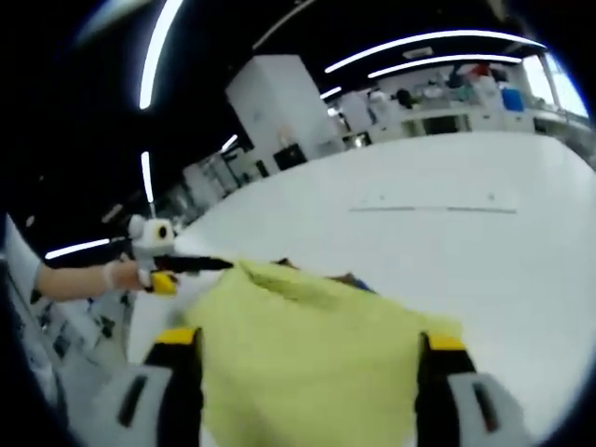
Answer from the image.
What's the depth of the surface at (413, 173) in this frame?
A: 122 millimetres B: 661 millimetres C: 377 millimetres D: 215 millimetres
C: 377 millimetres
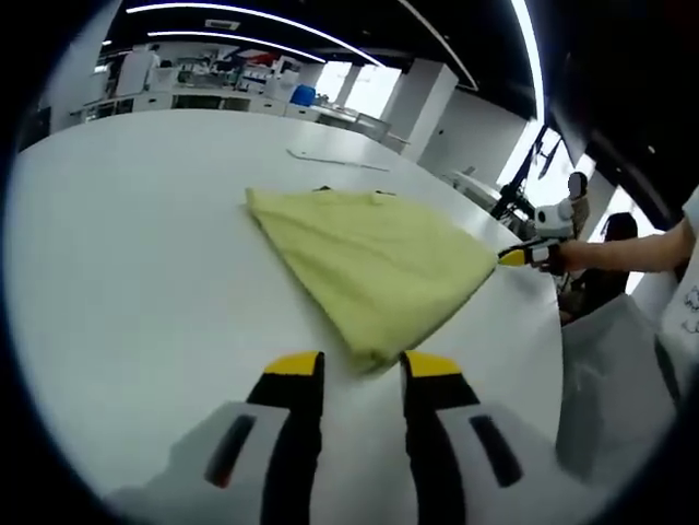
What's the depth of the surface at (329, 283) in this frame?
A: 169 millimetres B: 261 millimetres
A: 169 millimetres
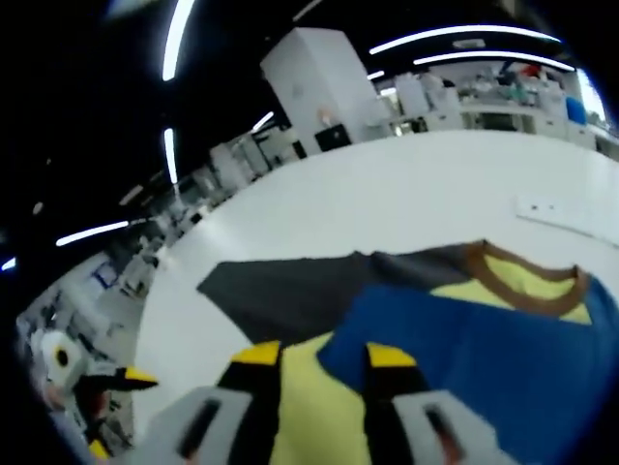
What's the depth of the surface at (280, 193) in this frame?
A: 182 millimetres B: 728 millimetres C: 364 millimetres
B: 728 millimetres
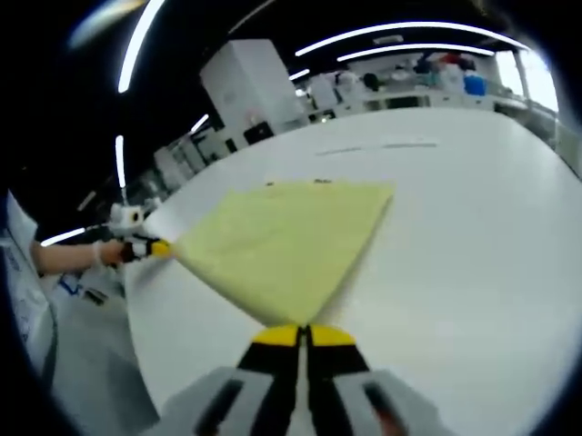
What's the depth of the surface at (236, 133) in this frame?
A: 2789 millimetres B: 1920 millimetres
A: 2789 millimetres
